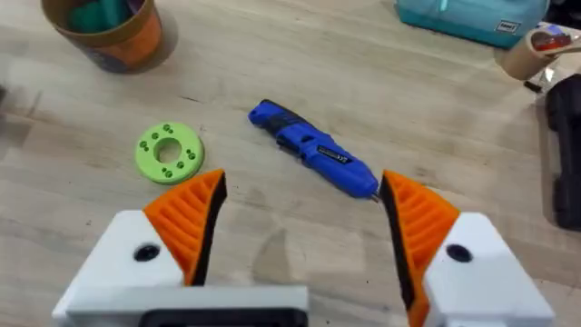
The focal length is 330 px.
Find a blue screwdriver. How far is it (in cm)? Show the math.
Pixel: (312, 149)
Endpoints: (306, 165), (330, 135)
Span in the image = sqrt((330 - 306)**2 + (165 - 135)**2) = 38 px
Real span ~ 5.4 cm
Depth = focal length * real span / span in the image = 330 * 5.4 / 38 = 46.9 cm
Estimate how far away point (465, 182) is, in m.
0.500
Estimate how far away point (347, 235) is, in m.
0.464
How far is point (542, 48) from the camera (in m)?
0.522
